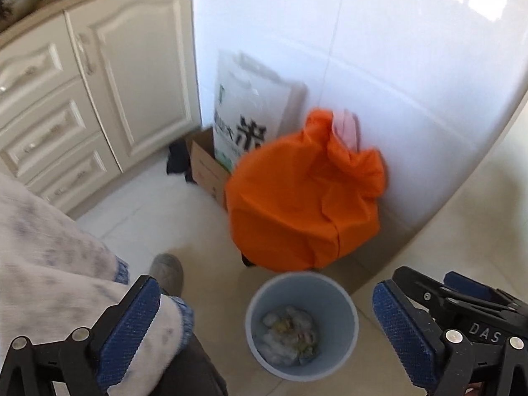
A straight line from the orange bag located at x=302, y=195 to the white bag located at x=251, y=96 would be 273 millimetres long.
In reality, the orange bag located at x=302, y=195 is 375 millimetres wide.
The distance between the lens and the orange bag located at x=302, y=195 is 572 millimetres.
